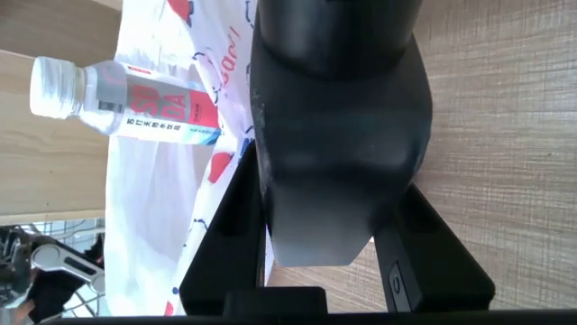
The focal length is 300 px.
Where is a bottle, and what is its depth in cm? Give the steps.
Position in the image: (137, 103)
Edges: (118, 134), (134, 66)
Apparent span = √((134 - 118)² + (134 - 66)²) = 70 px
Physical span ≈ 5.3 cm
Depth = focal length · physical span / apparent span = 300 · 5.3 / 70 = 22.7 cm
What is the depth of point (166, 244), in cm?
33.8
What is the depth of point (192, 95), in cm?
25.0
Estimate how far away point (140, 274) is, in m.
0.313
